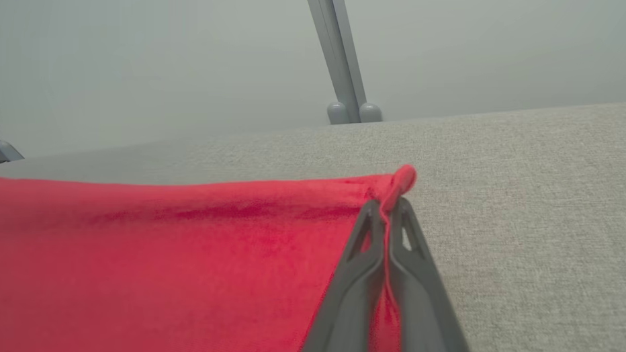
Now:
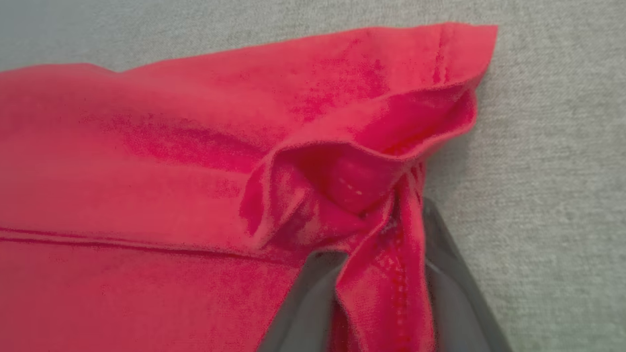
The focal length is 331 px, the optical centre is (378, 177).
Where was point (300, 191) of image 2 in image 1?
moved
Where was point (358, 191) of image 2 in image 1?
moved
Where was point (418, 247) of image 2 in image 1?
moved
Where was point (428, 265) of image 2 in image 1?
moved
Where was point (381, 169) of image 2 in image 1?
moved
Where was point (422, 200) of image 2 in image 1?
moved
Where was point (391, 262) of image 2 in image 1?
moved
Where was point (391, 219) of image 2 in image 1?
moved
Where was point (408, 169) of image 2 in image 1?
moved
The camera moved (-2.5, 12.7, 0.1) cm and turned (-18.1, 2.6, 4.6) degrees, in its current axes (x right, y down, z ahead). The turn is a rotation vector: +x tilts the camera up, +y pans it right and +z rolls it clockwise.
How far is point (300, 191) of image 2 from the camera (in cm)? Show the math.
In image 1: it moved, so can't triangulate
Estimated depth ≈ 8.4 cm
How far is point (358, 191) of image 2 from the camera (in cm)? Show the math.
In image 1: it moved, so can't triangulate
Estimated depth ≈ 8.6 cm
